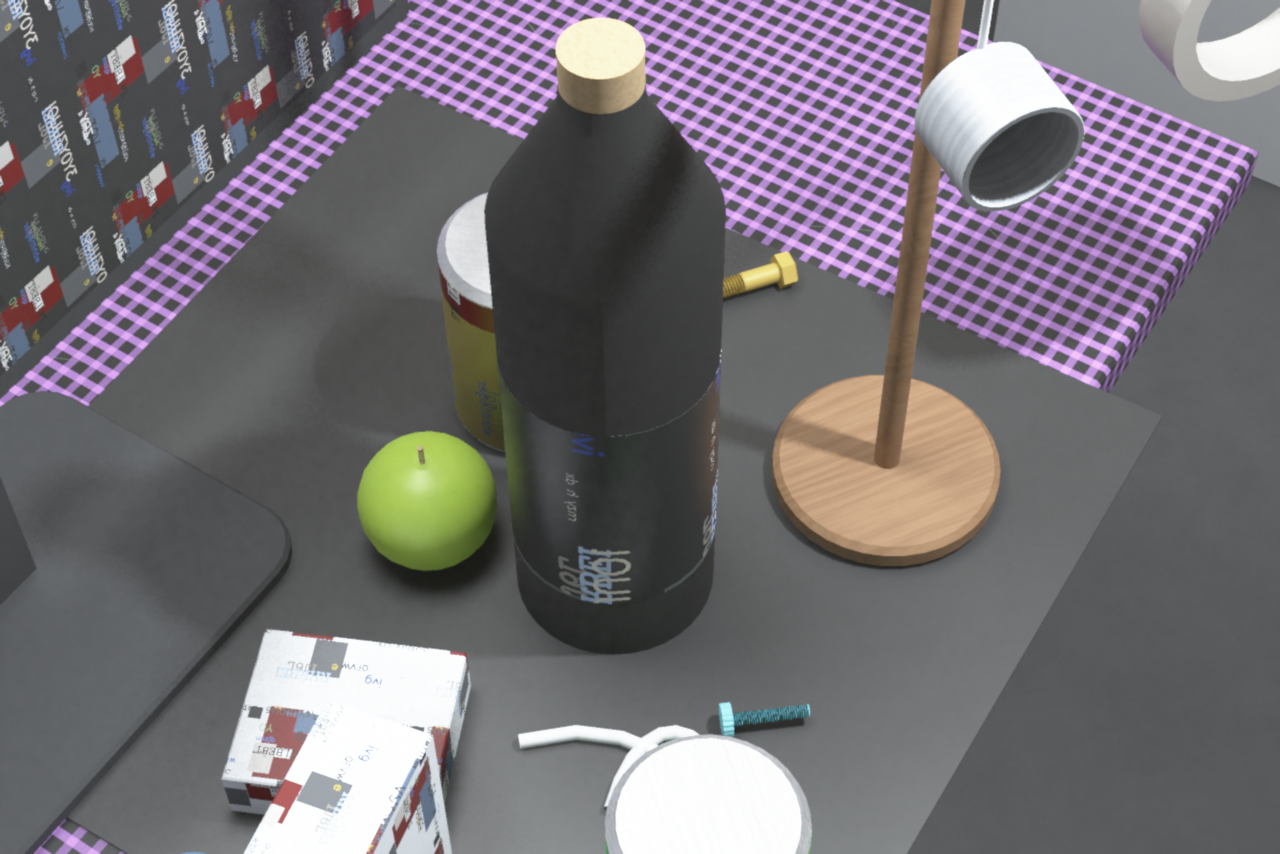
Q: How far away from the viewer does the cap at pixel (x=986, y=110) sit in millimeters?
A: 627
Q: I'm wondering how far the bolt at pixel (x=763, y=276) is from point (x=634, y=751). (in millimeters)
A: 268
Q: How far back from the lens is the bolt at pixel (x=763, y=276) in millimeters?
A: 1075
Q: Point (x=107, y=631) or the bottle at pixel (x=609, y=353): which one is nearer the camera?
A: bottle at pixel (x=609, y=353)
Q: What distance is point (x=395, y=657) from the camera at in millimeters?
A: 923
Q: If I'm looking through this camera, how far away is point (x=904, y=673) in millimeters?
A: 949
